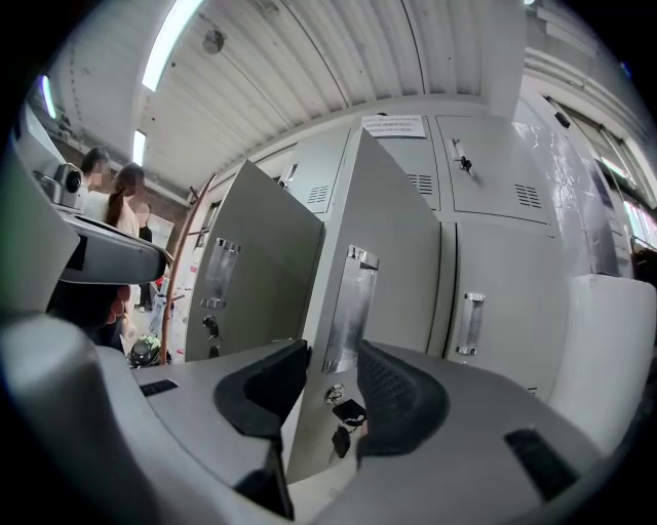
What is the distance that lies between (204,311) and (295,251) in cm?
22.1

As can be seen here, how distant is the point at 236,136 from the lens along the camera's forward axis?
1643 mm

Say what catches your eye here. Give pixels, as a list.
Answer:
- dark key (347, 414)

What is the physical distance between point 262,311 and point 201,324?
118 mm

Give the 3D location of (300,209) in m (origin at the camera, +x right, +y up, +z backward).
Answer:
(-0.076, 0.129, -0.356)

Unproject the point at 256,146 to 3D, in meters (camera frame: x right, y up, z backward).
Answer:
(-1.114, 1.730, -1.832)

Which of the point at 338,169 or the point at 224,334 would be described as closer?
the point at 224,334

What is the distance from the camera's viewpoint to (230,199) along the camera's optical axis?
21.8 cm

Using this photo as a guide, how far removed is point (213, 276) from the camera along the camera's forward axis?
0.682 feet

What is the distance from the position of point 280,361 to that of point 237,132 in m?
2.712

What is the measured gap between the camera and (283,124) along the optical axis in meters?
1.474

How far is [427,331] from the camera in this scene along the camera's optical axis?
246 mm

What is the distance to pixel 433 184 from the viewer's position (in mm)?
317

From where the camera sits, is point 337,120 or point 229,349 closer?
point 229,349

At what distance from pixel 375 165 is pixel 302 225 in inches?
10.16

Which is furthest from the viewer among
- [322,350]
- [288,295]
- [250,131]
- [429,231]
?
[250,131]

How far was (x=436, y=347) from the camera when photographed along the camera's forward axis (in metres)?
0.238

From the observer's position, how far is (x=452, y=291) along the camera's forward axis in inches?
9.90
